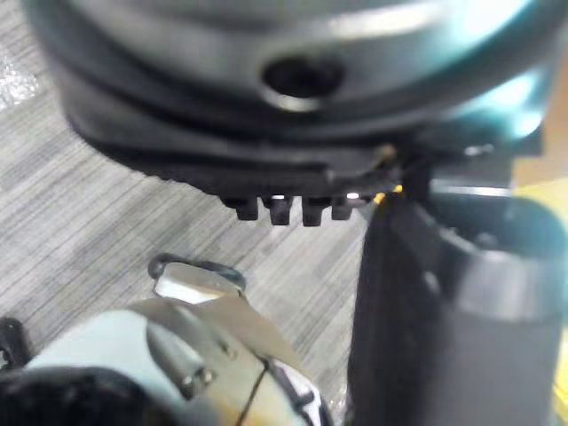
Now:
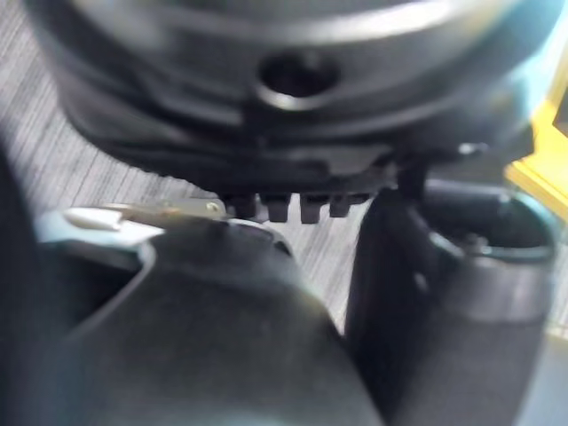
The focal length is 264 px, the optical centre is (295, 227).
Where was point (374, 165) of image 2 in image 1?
on the gripper
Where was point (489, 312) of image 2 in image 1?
moved
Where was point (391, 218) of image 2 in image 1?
on the gripper
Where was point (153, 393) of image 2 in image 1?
out of view
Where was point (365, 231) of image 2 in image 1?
on the gripper
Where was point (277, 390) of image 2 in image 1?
out of view
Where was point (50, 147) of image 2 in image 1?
[63, 176]
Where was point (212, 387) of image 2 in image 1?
out of view
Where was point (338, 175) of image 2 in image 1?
on the gripper
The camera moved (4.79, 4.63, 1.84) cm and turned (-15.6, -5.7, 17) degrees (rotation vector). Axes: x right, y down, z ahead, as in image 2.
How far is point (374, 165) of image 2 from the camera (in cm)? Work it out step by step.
Same point in image 1: it moves with the camera, so can't triangulate
Depth by eye ≈ 6.0 cm
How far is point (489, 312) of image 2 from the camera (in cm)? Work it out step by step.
Same point in image 1: it moved, so can't triangulate
Depth by eye ≈ 4.1 cm
